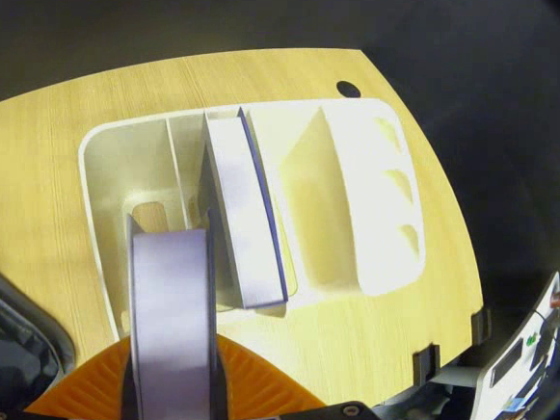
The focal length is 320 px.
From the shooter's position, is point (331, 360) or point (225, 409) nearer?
point (225, 409)

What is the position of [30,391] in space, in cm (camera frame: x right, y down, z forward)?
(-30.1, 28.9, 24.2)

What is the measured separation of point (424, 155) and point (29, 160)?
2.427 feet

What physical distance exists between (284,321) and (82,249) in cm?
30.8

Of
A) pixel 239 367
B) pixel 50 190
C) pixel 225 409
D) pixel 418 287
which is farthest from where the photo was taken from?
pixel 418 287

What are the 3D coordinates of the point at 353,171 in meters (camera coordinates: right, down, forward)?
(0.079, -0.044, 0.319)

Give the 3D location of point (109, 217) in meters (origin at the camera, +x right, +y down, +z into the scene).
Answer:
(-0.190, 0.009, 0.309)

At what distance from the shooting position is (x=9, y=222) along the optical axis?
334 mm

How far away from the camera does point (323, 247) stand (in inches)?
14.82

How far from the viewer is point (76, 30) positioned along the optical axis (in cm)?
30.1

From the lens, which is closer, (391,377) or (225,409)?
(225,409)

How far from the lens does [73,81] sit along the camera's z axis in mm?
435

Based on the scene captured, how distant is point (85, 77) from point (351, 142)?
1.588ft

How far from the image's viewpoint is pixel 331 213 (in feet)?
1.136

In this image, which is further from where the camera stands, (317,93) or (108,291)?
(317,93)

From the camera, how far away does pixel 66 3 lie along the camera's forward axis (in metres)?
0.238

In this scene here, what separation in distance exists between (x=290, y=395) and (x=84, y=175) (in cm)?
25.9

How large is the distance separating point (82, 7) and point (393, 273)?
0.525 m

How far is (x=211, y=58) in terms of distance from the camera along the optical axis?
20.61 inches

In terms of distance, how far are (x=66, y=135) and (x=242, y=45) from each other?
36.7 cm

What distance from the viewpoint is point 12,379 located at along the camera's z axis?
0.237 metres

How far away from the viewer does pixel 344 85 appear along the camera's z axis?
593 mm

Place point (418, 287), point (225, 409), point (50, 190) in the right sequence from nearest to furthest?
point (225, 409)
point (50, 190)
point (418, 287)
